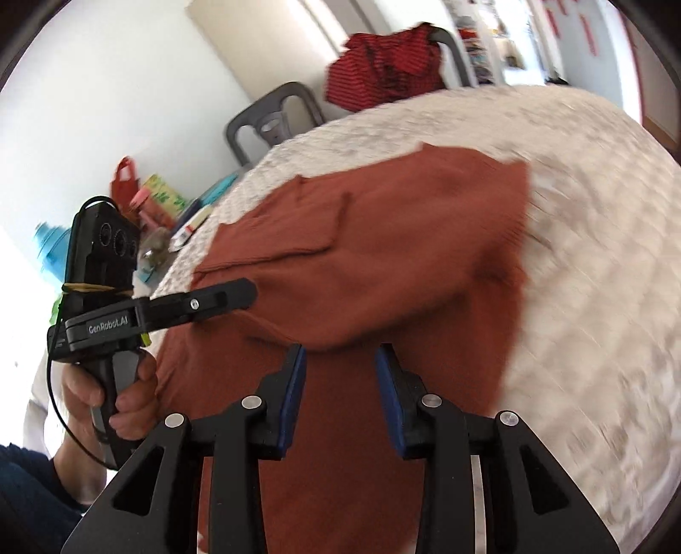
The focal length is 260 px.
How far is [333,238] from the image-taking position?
0.20 meters

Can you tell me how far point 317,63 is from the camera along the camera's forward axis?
2.477 ft

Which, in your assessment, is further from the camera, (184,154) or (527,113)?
(184,154)

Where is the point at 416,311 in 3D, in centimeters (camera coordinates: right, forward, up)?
(3.8, 12.4, -1.2)

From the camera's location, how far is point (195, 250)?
409 millimetres

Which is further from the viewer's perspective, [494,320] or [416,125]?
[416,125]

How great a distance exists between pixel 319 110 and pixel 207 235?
537mm

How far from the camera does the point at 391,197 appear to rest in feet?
0.66

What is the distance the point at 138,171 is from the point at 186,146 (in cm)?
21.2

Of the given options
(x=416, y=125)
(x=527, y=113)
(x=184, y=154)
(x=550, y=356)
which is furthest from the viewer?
(x=184, y=154)

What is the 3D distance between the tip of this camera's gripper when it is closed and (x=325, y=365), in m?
0.01

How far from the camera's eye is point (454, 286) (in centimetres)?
11.7

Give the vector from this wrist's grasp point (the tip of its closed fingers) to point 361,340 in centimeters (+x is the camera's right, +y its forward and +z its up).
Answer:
(1.1, 0.4, 0.9)

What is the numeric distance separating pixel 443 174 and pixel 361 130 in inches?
11.15

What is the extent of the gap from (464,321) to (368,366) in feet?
0.17

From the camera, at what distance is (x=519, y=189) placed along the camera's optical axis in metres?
0.14

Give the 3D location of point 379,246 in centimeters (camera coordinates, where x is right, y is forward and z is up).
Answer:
(2.6, 16.6, 2.6)

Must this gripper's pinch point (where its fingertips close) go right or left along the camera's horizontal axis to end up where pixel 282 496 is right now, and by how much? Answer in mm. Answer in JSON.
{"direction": "left", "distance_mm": 28}

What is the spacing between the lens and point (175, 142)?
0.73 meters

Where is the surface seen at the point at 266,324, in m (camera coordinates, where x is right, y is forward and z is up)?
(-0.046, 0.162, -0.024)

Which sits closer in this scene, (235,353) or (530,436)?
(530,436)

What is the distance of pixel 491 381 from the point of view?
92mm

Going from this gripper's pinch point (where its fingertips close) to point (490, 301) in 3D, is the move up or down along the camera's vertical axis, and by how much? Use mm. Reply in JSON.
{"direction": "up", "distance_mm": 29}

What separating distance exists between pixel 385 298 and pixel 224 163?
1.02 meters

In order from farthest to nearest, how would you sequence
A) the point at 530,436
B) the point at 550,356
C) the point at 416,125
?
1. the point at 416,125
2. the point at 550,356
3. the point at 530,436

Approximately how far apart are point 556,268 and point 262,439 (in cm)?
15.6

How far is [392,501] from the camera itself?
7.7 cm
